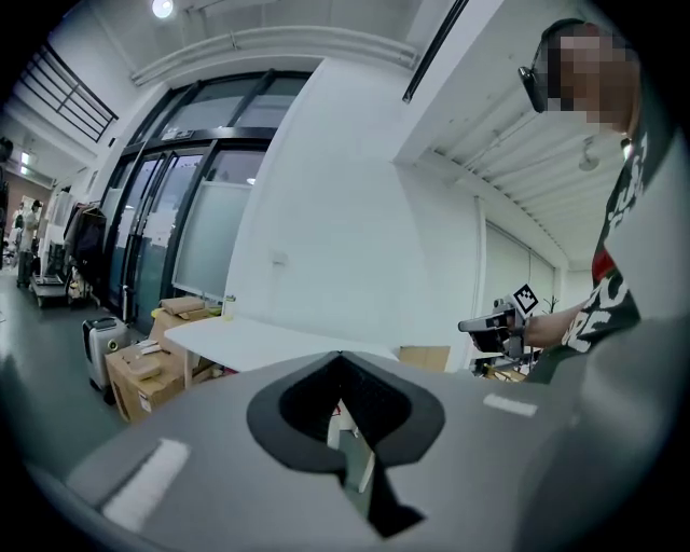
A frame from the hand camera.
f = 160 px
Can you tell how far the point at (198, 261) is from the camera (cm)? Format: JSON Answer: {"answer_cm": 140.5}
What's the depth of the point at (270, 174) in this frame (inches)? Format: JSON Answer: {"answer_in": 47.7}
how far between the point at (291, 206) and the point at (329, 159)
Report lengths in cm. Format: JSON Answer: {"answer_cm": 57.9}
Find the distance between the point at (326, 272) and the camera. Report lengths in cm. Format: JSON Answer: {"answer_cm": 123.2}
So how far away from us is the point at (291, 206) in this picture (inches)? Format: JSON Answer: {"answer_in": 48.2}
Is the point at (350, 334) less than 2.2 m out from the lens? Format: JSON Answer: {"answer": true}
